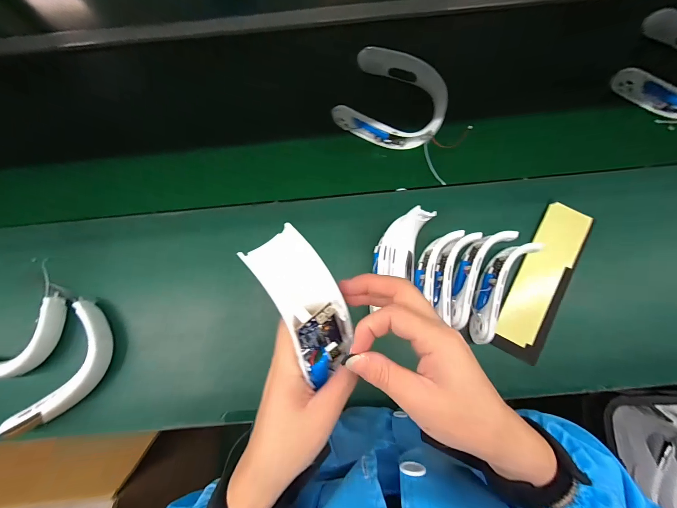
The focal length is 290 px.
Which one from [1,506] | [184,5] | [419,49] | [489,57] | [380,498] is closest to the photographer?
[380,498]

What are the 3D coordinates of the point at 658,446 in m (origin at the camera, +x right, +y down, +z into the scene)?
(0.858, 0.518, 0.791)

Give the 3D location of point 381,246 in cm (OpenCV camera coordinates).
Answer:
(7.5, -1.3, 51.0)

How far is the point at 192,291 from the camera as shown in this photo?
69.7cm

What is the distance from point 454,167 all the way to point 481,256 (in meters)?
0.379

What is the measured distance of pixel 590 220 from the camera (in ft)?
1.780

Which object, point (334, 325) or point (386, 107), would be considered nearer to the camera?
point (334, 325)

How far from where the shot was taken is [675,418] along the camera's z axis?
81.1 centimetres

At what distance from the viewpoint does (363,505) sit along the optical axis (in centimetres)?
20.3

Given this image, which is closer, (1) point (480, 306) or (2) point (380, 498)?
(2) point (380, 498)

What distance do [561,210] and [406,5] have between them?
62.1 cm

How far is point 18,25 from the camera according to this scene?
1.160 metres

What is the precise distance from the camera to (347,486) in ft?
0.729

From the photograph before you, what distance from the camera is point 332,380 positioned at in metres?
0.221

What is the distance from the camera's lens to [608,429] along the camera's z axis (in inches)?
20.57

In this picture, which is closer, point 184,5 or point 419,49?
point 419,49

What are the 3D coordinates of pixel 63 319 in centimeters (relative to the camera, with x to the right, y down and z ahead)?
(-50.4, 12.1, 53.9)

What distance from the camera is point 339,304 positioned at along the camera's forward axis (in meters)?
0.217

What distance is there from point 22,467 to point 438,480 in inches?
27.18

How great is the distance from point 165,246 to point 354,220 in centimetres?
50.5

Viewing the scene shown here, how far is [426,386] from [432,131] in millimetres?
525

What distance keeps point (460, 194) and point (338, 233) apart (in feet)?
1.407

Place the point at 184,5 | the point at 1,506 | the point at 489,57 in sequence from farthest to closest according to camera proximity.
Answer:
the point at 184,5
the point at 489,57
the point at 1,506
